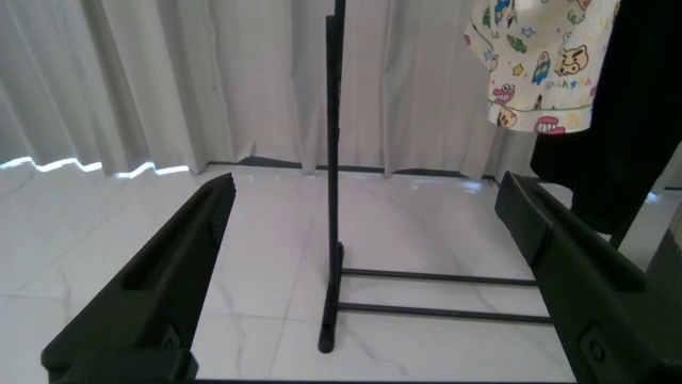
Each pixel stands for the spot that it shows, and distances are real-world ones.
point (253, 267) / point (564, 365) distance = 0.9 meters
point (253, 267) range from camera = 1.1 meters
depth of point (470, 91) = 1.5 meters
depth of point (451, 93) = 1.5 meters
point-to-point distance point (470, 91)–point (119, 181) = 1.6 meters
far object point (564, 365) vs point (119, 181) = Point (119, 181)
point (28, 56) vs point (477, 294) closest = Point (477, 294)
